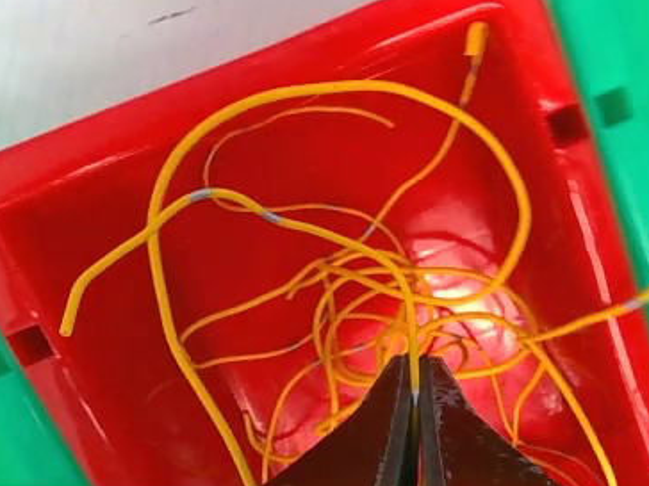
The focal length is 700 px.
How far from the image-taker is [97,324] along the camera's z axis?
164mm

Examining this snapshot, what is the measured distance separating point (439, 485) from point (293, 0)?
15.9 cm

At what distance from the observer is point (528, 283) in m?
0.184

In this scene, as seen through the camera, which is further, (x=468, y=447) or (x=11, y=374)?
(x=11, y=374)

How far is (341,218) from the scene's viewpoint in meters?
0.209

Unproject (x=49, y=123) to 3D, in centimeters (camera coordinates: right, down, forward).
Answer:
(-7.7, -3.3, 21.2)

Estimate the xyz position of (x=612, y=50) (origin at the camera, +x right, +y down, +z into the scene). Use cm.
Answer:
(5.4, -3.6, 12.8)

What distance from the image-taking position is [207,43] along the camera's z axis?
0.676ft

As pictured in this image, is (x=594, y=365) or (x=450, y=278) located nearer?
(x=594, y=365)

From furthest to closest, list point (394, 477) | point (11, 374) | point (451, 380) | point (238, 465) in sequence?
point (238, 465) → point (11, 374) → point (451, 380) → point (394, 477)

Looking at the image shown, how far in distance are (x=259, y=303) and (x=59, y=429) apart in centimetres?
7.8

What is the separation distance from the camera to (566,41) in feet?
0.424

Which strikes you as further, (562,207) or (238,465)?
(238,465)

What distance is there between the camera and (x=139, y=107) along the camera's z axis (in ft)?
0.440

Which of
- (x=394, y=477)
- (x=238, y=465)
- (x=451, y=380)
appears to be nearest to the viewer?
(x=394, y=477)

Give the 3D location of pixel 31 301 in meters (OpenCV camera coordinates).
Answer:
(-0.055, 0.011, 0.140)

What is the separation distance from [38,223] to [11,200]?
11mm

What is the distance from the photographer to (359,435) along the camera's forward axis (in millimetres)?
97

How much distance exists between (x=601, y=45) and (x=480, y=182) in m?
0.080

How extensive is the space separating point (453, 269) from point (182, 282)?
80 mm

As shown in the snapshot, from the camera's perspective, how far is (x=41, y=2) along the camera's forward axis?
0.677 feet

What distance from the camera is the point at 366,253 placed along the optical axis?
20.5 centimetres

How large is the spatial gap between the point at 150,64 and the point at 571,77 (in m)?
0.124
